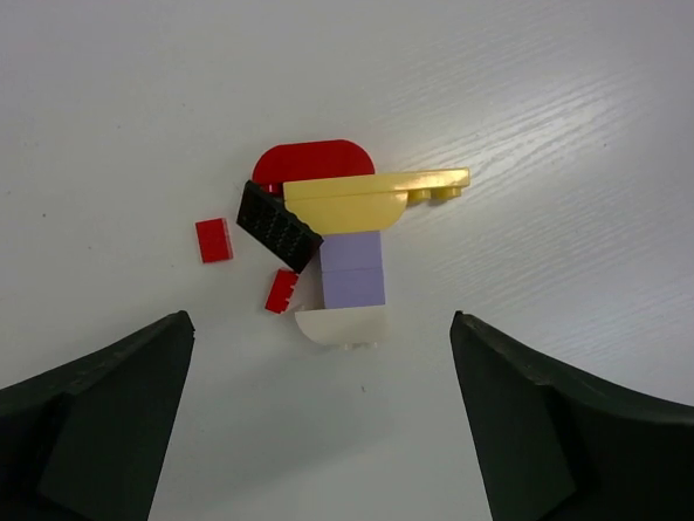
How far does the pale purple brick at pixel (355, 275) lie from the point of view of this shot (centimeters)? Answer: 24 cm
Work out how far pixel (544, 70) is from the black studded brick at pixel (277, 226). (Unit: centimeters) Answer: 18 cm
Quick sanity check: the black studded brick at pixel (277, 226) more than 55 cm out from the camera? Return a boolean. Answer: false
How much distance separates the camera from pixel (432, 248) (centimeters)? Answer: 27 cm
What's the depth to the long flat yellow plate at pixel (371, 197) (centimeters)? Answer: 24 cm
how far between the long flat yellow plate at pixel (371, 197) and the pale purple brick at pixel (355, 275)
(Unit: centimeters) Answer: 4 cm
the depth at pixel (530, 255) (centimeters)? Answer: 27 cm
